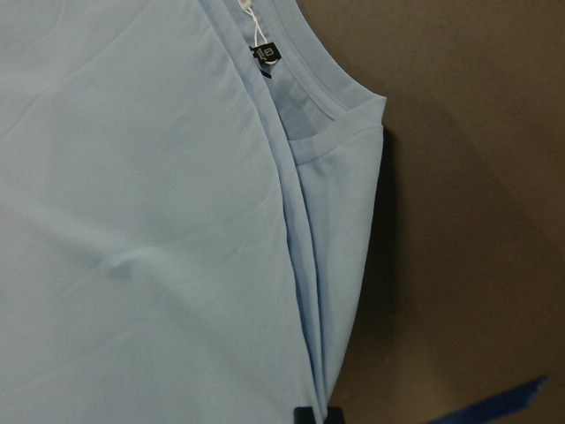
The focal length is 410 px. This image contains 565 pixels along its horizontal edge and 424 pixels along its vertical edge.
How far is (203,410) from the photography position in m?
0.249

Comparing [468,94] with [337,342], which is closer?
[337,342]

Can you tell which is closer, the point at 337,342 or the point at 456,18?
the point at 337,342

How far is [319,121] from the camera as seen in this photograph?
25.7 cm

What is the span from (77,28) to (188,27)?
0.424 feet

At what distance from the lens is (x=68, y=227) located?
33.4 centimetres

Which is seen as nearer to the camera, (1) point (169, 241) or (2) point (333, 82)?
(2) point (333, 82)

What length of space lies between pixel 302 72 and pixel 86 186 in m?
0.197

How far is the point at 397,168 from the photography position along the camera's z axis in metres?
0.234

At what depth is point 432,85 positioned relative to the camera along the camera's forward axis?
9.14 inches

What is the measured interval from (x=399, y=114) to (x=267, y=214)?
0.098 meters

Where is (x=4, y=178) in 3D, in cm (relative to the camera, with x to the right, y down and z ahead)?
(-26.2, -3.0, 38.2)

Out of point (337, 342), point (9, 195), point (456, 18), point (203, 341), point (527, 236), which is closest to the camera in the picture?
point (337, 342)

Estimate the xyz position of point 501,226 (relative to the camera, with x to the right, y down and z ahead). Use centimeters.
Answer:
(11.2, 0.8, 20.9)

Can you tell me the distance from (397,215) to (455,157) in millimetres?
44

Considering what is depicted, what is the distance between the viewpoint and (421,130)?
9.12 inches

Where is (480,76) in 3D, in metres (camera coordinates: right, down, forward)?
(0.108, -0.073, 0.222)

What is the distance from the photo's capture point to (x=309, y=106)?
0.859ft

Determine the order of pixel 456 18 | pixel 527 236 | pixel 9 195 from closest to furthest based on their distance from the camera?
pixel 527 236
pixel 456 18
pixel 9 195

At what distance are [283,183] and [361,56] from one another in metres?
0.092

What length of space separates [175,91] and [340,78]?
0.128 meters

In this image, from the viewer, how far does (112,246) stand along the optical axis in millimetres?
309

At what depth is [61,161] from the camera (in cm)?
35.1
